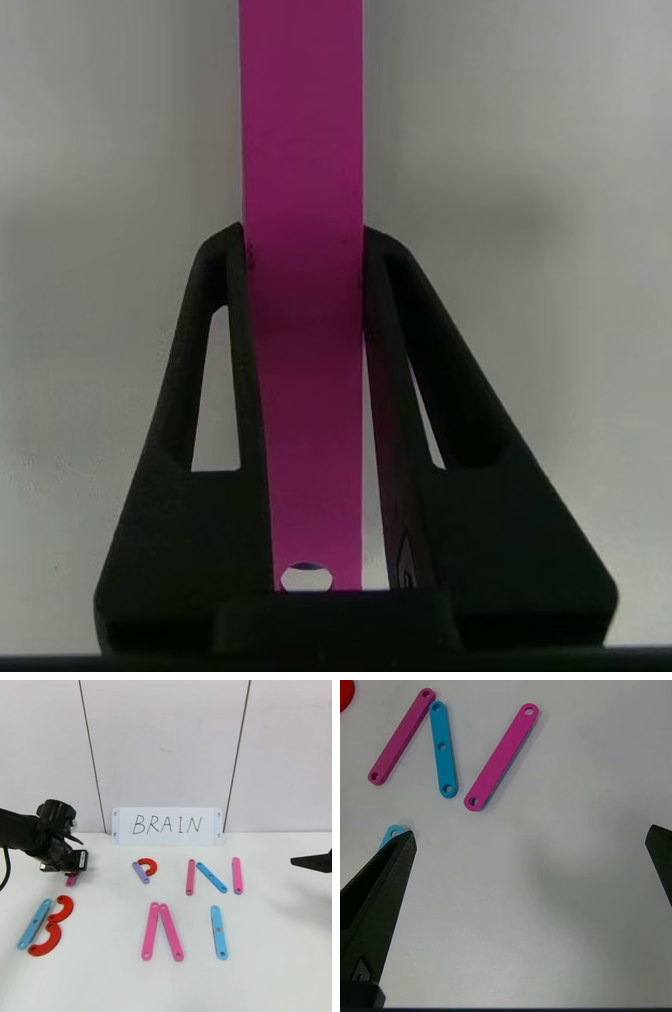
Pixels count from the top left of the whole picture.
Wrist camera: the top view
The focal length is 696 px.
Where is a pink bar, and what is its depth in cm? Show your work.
Position in the image: (299, 220)
Opposite edges: (245, 244), (363, 243)
Span in pixels = sqrt((363 - 245)^2 + (244 - 243)^2) = 118 px
Real span: about 1.9 cm
Distance = focal length * real span / span in pixels = 696 * 1.9 / 118 = 11.2 cm
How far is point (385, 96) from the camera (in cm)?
12.7
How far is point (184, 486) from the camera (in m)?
0.077
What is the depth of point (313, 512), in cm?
12.0
